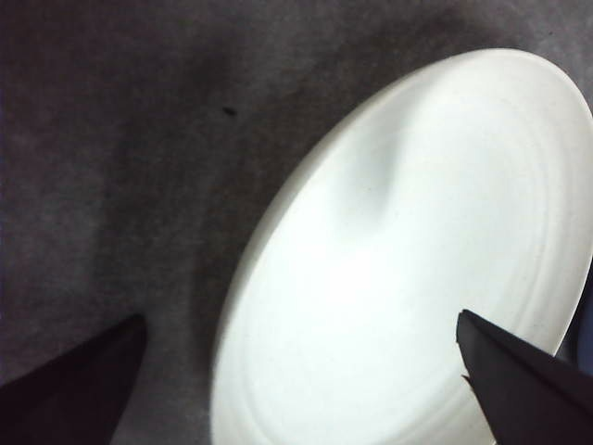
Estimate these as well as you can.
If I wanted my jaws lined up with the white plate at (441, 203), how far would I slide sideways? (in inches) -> 2.2 to the right
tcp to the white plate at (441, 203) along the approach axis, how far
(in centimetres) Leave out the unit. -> 6.2
